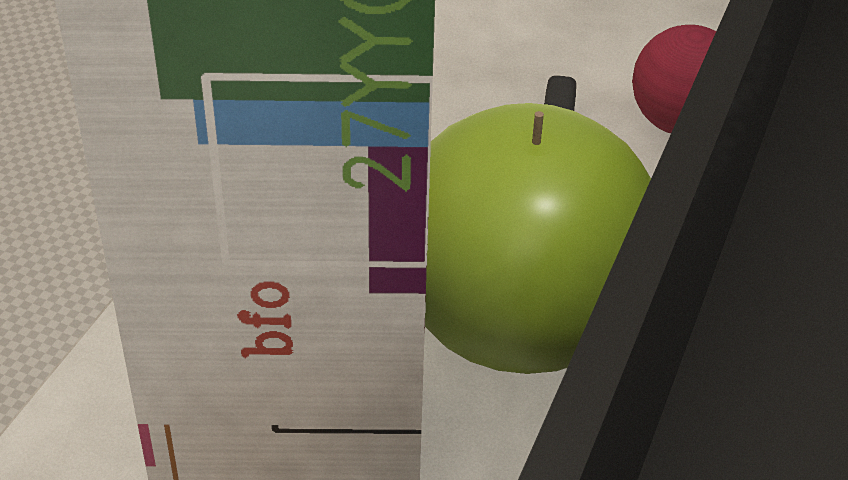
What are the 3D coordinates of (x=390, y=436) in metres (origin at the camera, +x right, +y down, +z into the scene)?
(-0.008, 0.046, 0.332)

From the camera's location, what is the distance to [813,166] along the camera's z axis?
50.1 centimetres

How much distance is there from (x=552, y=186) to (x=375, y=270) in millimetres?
106

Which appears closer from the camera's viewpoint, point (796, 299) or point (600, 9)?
point (796, 299)

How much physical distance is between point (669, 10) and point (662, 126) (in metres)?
0.09

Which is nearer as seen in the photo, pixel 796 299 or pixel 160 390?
pixel 160 390

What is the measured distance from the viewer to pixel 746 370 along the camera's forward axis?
1.419ft

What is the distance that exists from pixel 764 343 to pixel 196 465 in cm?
19.1

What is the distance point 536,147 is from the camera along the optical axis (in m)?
0.40

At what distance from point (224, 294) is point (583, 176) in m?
0.13

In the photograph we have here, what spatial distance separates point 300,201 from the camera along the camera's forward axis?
0.28 meters

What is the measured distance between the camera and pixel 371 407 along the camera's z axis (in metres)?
0.32

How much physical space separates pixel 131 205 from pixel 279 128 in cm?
3.6

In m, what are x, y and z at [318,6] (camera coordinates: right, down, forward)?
(-0.018, -0.041, 0.246)

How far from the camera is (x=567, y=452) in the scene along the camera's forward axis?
264 mm

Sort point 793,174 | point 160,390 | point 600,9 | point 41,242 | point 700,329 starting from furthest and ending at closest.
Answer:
point 41,242 > point 600,9 > point 793,174 > point 700,329 > point 160,390

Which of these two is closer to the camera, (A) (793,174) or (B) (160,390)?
(B) (160,390)

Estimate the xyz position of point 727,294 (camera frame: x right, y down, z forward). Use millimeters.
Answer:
(98, 18, 455)

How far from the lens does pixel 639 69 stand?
1.642ft

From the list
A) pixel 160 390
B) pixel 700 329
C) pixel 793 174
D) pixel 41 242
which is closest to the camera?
pixel 160 390

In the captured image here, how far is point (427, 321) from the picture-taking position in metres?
0.41

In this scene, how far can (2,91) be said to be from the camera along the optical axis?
163.7 cm

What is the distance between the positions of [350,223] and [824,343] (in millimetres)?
214
